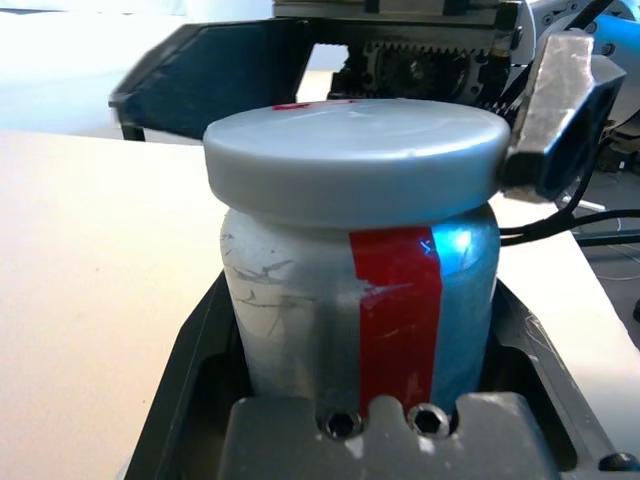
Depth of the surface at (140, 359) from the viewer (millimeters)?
~253 millimeters
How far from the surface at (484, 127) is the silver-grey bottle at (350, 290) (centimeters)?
~4.4 centimeters
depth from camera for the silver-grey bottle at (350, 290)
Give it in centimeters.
~7.5 centimeters
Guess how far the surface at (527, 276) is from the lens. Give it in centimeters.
~36.4 centimeters
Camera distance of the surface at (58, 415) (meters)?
~0.215 meters
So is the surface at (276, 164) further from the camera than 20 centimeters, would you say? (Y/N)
N
